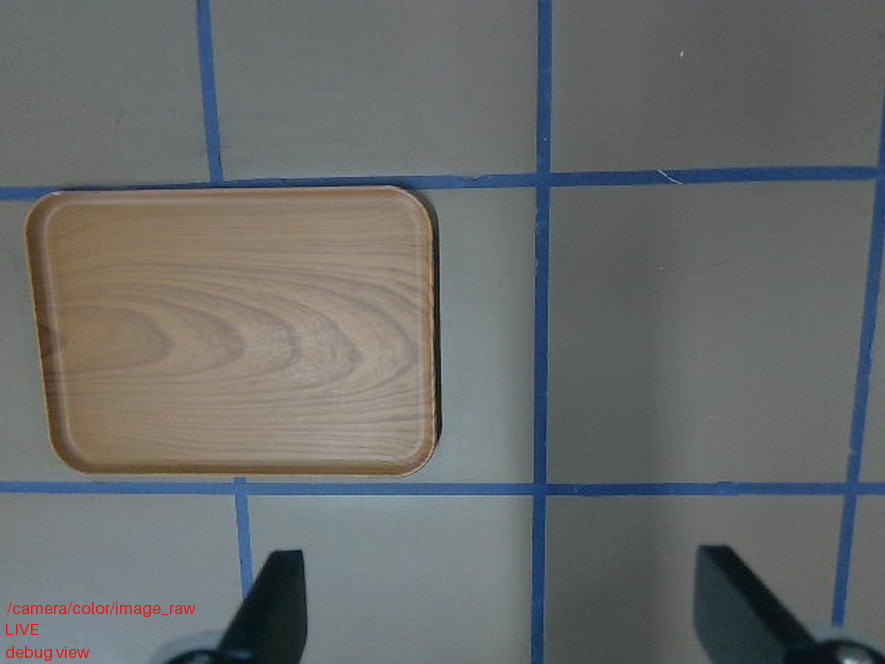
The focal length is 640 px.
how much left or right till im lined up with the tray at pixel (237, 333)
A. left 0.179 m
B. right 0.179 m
A. left 0.179 m
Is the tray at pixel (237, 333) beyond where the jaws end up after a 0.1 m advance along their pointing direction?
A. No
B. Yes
B. Yes
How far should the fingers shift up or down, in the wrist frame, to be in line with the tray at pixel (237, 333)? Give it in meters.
up 0.019 m
